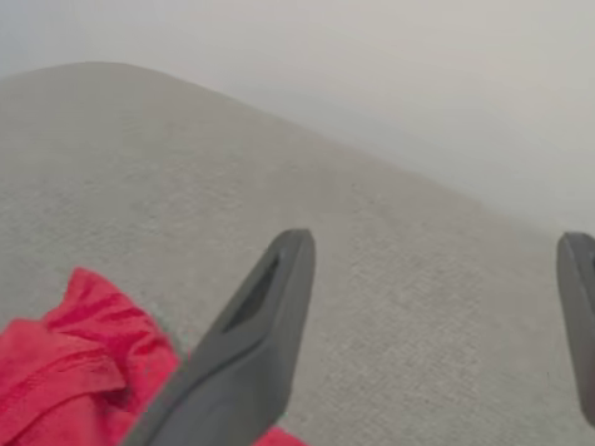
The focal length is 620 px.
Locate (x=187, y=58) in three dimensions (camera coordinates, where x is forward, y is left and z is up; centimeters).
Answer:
(89.0, 14.8, 22.9)

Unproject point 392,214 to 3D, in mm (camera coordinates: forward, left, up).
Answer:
(430, -66, 6)

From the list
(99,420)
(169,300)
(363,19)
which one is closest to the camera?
(99,420)

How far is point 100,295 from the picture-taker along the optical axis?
0.308m

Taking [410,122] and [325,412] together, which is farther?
[410,122]

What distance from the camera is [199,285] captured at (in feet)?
1.210

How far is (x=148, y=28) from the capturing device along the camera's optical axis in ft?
2.884

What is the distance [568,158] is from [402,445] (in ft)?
1.345

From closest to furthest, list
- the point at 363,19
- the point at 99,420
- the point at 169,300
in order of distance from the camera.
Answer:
the point at 99,420
the point at 169,300
the point at 363,19

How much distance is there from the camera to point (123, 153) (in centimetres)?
50.6

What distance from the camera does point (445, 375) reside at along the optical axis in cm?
30.2

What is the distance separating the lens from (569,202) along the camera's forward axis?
1.960 ft

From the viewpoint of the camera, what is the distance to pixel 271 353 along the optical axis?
85 millimetres

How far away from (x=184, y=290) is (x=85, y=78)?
37.4cm

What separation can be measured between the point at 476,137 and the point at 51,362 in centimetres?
50.0

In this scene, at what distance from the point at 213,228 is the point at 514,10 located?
1.151ft

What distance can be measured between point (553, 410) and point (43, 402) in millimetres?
213

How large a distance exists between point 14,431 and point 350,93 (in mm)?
568

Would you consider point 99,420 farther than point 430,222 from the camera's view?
No

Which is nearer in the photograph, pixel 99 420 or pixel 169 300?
pixel 99 420

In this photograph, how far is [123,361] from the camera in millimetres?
291

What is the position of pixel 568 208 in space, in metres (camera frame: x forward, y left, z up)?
(0.602, -0.279, 0.014)

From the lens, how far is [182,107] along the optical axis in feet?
1.949
